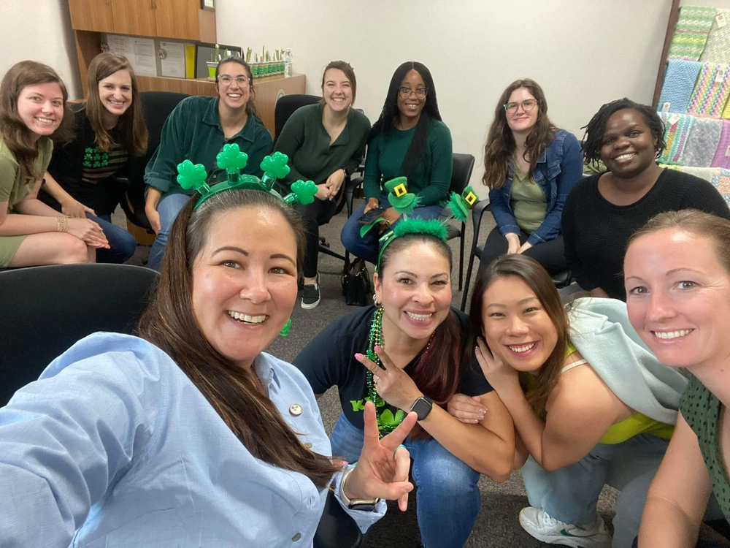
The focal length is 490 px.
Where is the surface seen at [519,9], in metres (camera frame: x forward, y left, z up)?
(4.11, -1.31, 2.23)

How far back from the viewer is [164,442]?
24.8 inches

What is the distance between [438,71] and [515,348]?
376cm

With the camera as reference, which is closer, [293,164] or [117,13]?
[293,164]

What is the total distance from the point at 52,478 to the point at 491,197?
8.11 ft

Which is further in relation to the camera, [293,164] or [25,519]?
[293,164]

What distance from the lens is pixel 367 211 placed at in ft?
9.19

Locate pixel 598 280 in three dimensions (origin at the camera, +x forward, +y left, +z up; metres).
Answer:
(2.00, -0.96, -0.03)

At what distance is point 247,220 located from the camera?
33.3 inches

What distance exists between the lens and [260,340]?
2.73ft

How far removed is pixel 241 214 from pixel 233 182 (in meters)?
0.13

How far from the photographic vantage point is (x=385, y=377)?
130 cm

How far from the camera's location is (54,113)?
6.86 feet

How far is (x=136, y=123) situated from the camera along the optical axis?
103 inches

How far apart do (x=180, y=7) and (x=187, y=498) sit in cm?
411

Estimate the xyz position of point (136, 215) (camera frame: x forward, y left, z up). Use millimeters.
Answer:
(2760, 1296, 334)

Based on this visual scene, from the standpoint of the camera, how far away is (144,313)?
860 mm

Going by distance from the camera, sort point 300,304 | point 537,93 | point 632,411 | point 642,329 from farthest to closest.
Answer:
point 300,304, point 537,93, point 632,411, point 642,329

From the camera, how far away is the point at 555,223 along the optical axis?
2.43 metres

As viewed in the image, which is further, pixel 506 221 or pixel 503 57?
pixel 503 57

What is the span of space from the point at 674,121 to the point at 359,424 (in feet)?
11.8

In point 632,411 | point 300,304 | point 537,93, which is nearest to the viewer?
point 632,411

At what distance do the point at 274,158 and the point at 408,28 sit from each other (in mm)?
3776
